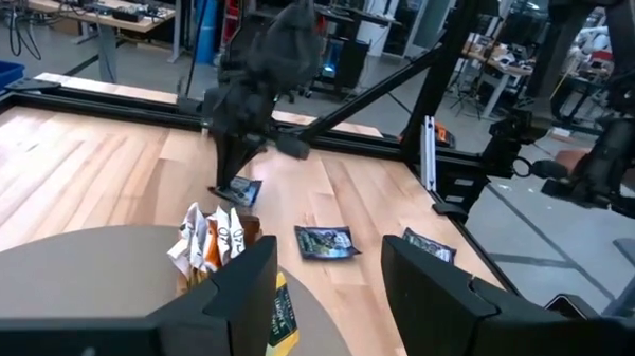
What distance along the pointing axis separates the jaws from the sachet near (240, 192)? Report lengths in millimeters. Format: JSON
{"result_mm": 353}

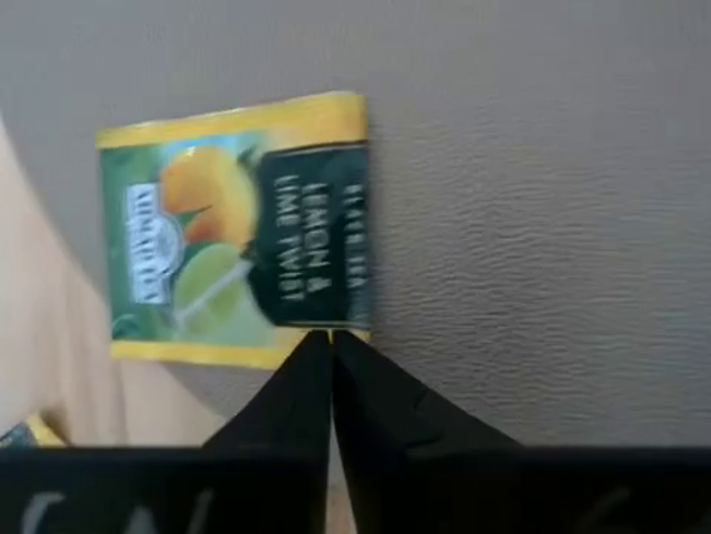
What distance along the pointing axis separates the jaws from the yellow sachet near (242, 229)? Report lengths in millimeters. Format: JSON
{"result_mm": 11}

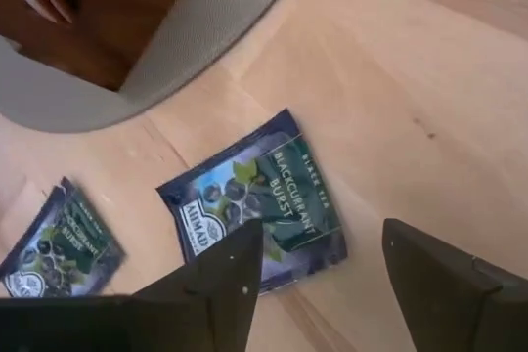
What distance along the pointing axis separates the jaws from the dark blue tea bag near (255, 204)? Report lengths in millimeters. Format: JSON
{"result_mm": 30}

